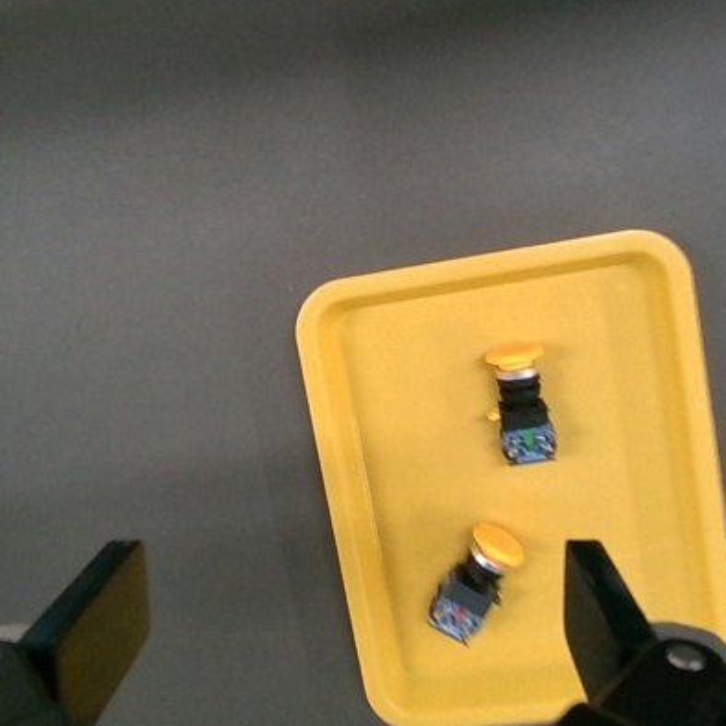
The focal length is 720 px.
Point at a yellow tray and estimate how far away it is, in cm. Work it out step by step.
Pixel: (402, 389)
Edge pixels: (331, 519), (715, 454)
Span in pixels = √((715 − 331)² + (519 − 454)²) = 389 px
Real span ≈ 26.4 cm
Distance from the camera = focal length × real span / span in pixels = 720 × 26.4 / 389 = 48.9 cm
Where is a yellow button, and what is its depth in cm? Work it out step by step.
Pixel: (496, 542)
Edge pixels: (477, 525), (518, 566)
Span in pixels = √((518 − 477)² + (566 − 525)²) = 58 px
Real span ≈ 3.9 cm
Distance from the camera = focal length × real span / span in pixels = 720 × 3.9 / 58 = 48.4 cm
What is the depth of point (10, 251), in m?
0.544
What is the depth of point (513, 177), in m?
0.492
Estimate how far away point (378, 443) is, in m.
0.521
